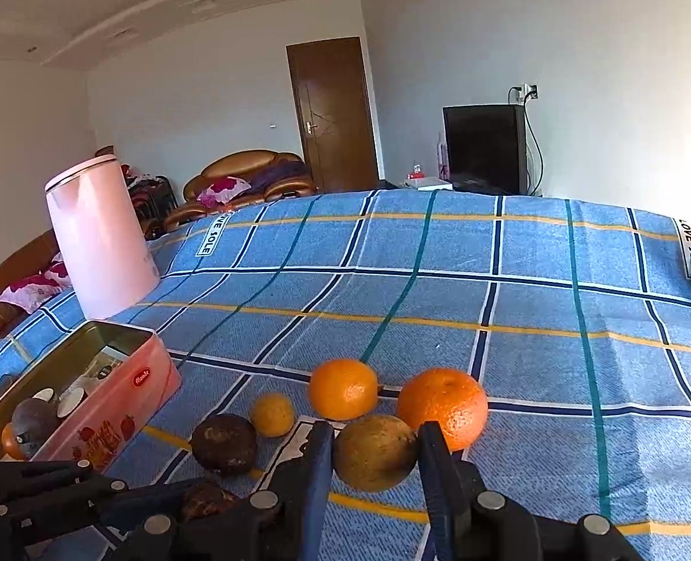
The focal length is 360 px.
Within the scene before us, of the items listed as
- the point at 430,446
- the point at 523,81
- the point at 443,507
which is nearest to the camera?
the point at 443,507

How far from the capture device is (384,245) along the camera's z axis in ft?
1.254

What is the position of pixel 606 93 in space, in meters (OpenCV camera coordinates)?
(0.911, -0.745, 0.917)

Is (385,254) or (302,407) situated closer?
(302,407)

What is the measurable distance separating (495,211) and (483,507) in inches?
13.53

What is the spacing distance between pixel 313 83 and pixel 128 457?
4.536 m

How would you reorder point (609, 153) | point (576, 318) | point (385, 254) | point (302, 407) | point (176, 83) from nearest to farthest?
point (302, 407), point (576, 318), point (385, 254), point (609, 153), point (176, 83)

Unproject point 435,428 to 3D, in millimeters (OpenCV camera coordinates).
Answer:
(29, 47, 105)

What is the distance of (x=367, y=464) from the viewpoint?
0.100 meters

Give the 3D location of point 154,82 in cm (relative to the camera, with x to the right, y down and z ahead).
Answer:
(-233.5, -251.1, 343.3)

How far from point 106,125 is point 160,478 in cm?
491.3

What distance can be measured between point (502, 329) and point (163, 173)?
4575 millimetres

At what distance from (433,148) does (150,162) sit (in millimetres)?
3314

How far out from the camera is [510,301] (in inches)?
10.99

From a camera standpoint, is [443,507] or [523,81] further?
[523,81]

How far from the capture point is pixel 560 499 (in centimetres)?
11.8

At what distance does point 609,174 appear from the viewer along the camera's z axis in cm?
103.3

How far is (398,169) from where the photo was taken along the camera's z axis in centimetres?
380.7

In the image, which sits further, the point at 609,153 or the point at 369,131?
the point at 369,131

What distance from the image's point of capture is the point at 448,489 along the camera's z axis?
74mm

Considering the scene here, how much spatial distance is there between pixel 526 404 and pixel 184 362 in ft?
0.872

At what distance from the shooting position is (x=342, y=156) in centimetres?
434.9

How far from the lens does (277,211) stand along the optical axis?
48.0 cm
